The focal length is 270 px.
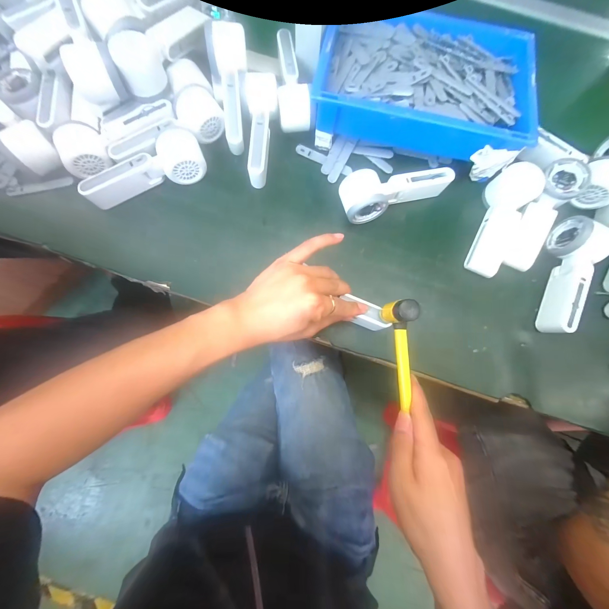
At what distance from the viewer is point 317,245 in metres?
0.303

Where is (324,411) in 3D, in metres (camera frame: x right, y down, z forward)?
(0.032, 0.176, 0.442)

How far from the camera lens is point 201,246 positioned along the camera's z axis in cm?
39.3

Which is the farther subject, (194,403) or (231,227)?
(194,403)

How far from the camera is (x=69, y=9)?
333 millimetres

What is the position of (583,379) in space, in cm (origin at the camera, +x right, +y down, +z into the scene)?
(39.5, 10.6, 38.1)

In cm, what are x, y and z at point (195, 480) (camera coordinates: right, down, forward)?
(-17.2, 27.9, 42.6)

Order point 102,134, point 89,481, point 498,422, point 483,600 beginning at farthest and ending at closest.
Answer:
point 89,481 > point 498,422 > point 102,134 > point 483,600

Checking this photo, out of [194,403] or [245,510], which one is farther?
[194,403]

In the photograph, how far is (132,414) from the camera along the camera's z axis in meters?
0.259

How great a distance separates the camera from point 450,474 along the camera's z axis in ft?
0.837

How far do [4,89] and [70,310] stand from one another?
0.882 m

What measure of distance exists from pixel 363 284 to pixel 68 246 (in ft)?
1.391

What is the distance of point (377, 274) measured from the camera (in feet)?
1.301

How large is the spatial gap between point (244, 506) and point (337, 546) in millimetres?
144

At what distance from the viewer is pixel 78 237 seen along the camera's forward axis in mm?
387

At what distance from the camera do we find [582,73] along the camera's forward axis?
664 mm

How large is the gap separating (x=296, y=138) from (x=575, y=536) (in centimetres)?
63.9

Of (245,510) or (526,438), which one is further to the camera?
(526,438)

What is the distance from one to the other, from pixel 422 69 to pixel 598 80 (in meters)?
0.641

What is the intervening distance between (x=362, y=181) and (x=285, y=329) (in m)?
0.246

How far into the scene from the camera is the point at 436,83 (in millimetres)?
376

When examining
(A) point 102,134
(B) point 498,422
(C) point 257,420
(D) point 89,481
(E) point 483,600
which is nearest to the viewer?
(E) point 483,600
